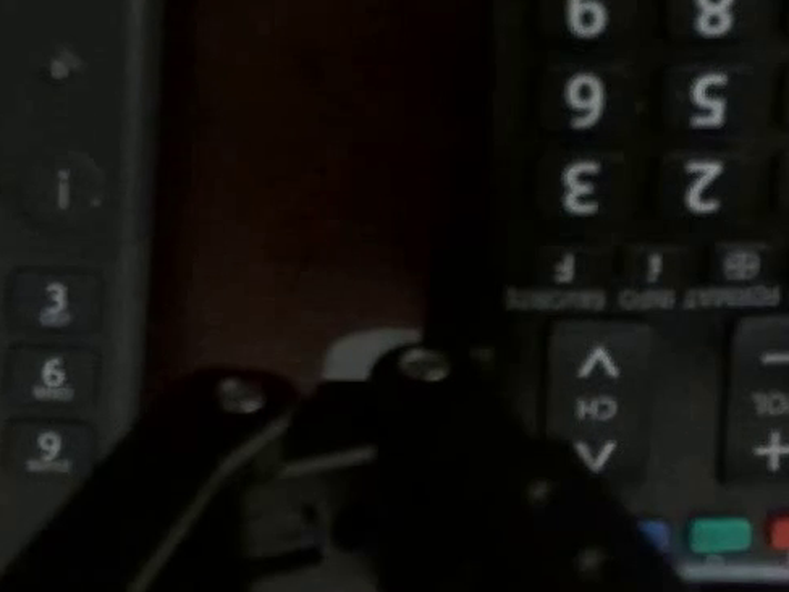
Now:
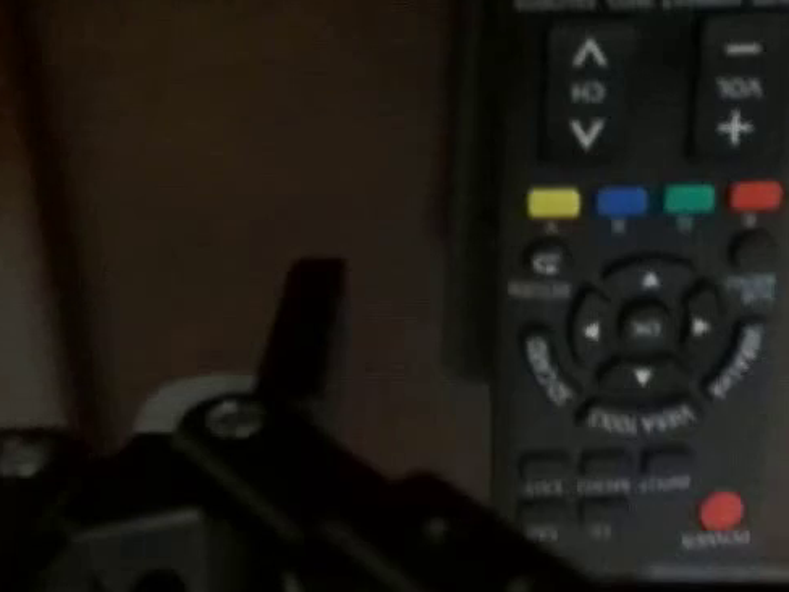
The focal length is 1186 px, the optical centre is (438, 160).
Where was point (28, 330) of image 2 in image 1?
out of view
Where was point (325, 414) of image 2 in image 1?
on the gripper
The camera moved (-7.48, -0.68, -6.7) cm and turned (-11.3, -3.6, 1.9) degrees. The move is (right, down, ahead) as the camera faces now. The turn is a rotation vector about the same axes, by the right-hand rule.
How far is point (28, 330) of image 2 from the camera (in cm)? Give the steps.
In image 1: out of view, so can't triangulate
Depth ~ 24.2 cm
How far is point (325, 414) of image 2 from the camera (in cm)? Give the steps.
In image 1: it moves with the camera, so can't triangulate
Depth ~ 13.2 cm
